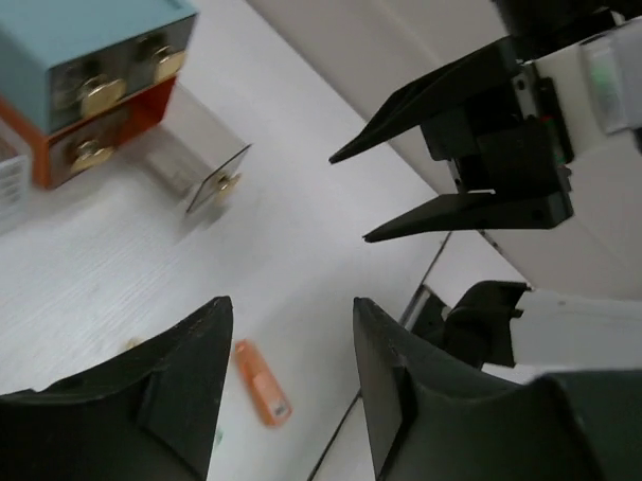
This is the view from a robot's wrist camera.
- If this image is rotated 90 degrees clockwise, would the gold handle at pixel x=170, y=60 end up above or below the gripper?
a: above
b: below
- a
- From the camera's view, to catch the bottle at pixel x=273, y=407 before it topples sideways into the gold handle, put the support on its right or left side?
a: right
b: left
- b
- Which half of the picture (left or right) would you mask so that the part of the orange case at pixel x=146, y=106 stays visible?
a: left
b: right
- b
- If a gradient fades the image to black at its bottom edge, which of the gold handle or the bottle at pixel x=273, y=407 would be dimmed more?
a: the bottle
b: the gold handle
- a
